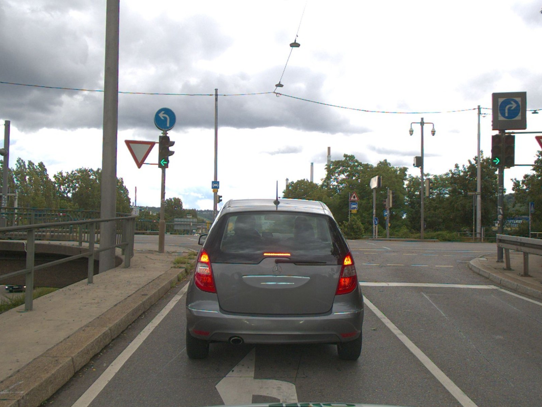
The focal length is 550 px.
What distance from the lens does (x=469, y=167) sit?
4932cm

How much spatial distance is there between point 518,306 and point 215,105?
40.0 m

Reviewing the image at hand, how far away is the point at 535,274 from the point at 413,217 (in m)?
43.8

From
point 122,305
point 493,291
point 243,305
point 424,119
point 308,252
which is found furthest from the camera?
point 424,119

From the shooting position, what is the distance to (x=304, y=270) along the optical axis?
5.12 metres

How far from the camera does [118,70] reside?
1171 centimetres

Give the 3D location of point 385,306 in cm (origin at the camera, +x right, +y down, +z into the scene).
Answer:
(179, 153, 850)

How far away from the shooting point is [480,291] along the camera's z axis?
34.2ft

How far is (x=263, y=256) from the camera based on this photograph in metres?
5.12

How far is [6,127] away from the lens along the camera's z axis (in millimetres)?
41081

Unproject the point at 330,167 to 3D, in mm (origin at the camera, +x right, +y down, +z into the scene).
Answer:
(8430, -4814, 76866)

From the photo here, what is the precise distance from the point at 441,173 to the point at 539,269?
159 ft

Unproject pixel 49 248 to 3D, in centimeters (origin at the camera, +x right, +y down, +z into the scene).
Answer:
(-654, 125, 1631)

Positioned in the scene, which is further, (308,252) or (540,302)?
(540,302)

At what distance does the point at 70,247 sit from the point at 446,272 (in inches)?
411

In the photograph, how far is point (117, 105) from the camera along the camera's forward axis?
1172 cm

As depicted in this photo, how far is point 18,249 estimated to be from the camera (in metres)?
16.6

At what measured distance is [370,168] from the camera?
6089cm

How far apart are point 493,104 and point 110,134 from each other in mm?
10342

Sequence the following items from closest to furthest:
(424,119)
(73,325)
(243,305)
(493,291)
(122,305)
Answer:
(243,305) → (73,325) → (122,305) → (493,291) → (424,119)

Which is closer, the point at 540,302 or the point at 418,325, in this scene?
the point at 418,325

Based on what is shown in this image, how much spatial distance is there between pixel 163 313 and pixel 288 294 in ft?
10.1

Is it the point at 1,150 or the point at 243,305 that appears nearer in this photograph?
the point at 243,305
